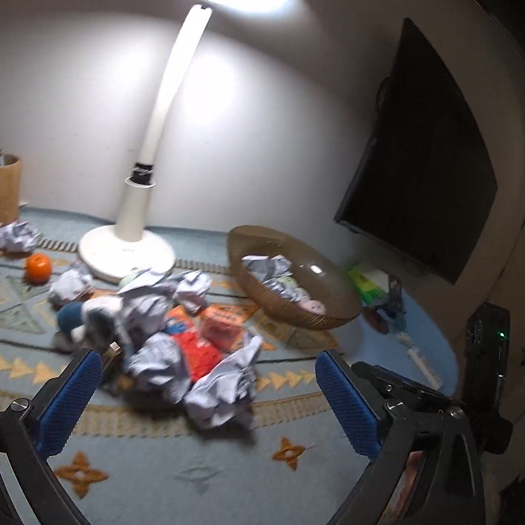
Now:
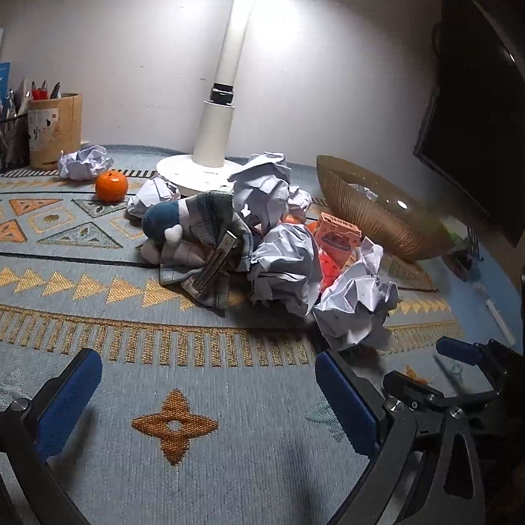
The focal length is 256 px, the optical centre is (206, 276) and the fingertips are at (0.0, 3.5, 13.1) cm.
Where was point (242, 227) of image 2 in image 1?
[123, 340]
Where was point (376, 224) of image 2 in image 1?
[270, 306]
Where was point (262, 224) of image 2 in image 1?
[142, 333]
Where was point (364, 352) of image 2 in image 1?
[235, 427]
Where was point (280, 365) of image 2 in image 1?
[157, 437]
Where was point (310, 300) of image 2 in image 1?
[180, 392]
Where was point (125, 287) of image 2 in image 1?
[46, 370]
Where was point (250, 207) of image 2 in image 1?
[133, 320]
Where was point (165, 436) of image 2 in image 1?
[74, 480]
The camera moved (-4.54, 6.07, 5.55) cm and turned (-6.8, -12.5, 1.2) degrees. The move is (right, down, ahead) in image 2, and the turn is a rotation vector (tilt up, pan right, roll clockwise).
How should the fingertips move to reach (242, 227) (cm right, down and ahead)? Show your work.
In image 1: (123, 340)
Lens distortion: too large to triangulate
Estimated depth ~ 16.2 cm
Right of the camera = (x - centre x) * depth / focal length = (242 - 206) * 16.2 / 256 = 2.3 cm
Down from the camera = (y - centre y) * depth / focal length = (227 - 276) * 16.2 / 256 = -3.1 cm
From the fingertips = (right, down, depth) - fingertips = (2.3, -3.1, 16.2) - (0.0, 3.5, 13.1) = (2.3, -6.6, 3.1) cm
Is that point where the fingertips would close? no
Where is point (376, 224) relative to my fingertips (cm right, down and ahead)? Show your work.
In image 1: (270, 306)
Lens distortion: too large to triangulate
Estimated depth ~ 25.5 cm
Right of the camera ~ 20.4 cm
Down from the camera ~ -6.2 cm
From the fingertips = (right, down, depth) - fingertips = (20.4, -6.2, 25.5) - (0.0, 3.5, 13.1) = (20.4, -9.7, 12.4) cm
Is that point where the fingertips would close? no
